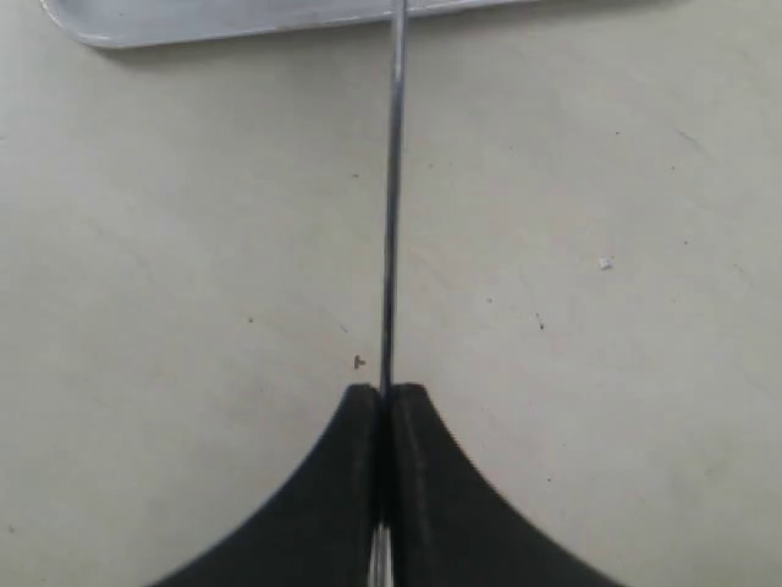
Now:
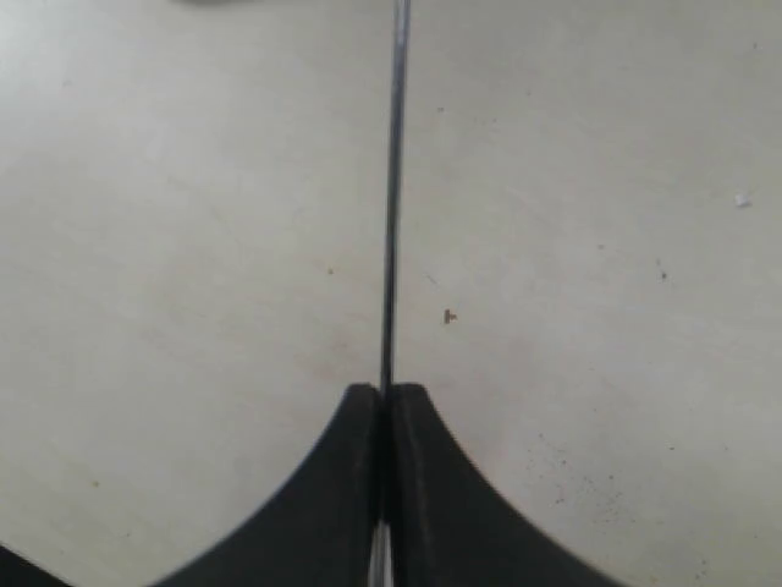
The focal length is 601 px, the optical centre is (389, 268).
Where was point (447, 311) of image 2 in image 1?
[357, 357]
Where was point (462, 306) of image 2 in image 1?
[370, 352]
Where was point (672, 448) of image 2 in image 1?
[550, 478]
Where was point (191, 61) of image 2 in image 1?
[123, 124]
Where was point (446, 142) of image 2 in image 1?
[358, 206]
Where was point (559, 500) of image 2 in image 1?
hidden
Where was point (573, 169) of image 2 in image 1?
[467, 233]
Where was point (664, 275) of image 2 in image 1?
[541, 326]
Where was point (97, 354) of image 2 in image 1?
[16, 399]
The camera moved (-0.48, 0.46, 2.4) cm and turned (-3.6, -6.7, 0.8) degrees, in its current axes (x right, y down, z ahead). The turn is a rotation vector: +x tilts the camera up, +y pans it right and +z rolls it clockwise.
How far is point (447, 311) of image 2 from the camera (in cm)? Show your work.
Match in image 1: (357, 357)
Lens distortion: small
Without the rotation = (357, 357) rotated by (3.6, 6.7, -0.8) degrees = (428, 319)
Parallax in x = 428 - 447 = -19 px
Pixels from centre = 428 - 389 = 39 px
Depth = (focal length * move right - pixels from centre * move ahead) / parallax = (601 * (-0.48) - 39 * 2.4) / (-19) = (-288.48 - 93.6) / (-19) = -382.08 / (-19) = 20.1 cm
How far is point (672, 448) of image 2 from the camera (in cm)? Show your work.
Match in image 1: (550, 478)
Lens distortion: small
Without the rotation = (550, 478) rotated by (3.6, 6.7, -0.8) degrees = (627, 441)
Parallax in x = 627 - 672 = -45 px
Pixels from centre = 627 - 389 = 238 px
Depth = (focal length * move right - pixels from centre * move ahead) / parallax = (601 * (-0.48) - 238 * 2.4) / (-45) = (-288.48 - 571.2) / (-45) = -859.68 / (-45) = 19.1 cm
